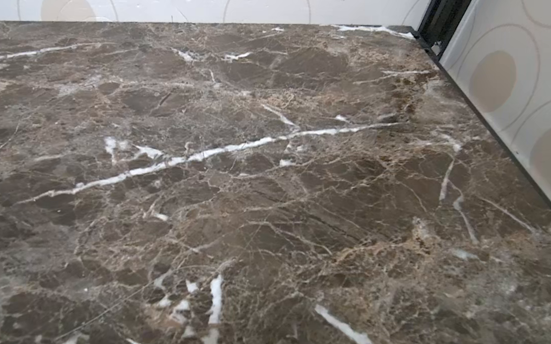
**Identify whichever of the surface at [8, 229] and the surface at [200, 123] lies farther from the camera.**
The surface at [200, 123].

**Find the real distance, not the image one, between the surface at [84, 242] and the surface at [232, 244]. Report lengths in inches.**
Roughly 3.3 inches.

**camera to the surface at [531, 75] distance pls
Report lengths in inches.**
Roughly 14.2 inches.

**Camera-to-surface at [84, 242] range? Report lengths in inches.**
Roughly 7.0 inches.

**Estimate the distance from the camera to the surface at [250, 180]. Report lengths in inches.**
Roughly 9.0 inches.

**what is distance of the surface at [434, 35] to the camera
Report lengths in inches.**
Roughly 17.7 inches.

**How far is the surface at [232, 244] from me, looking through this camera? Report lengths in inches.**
Roughly 7.6 inches.

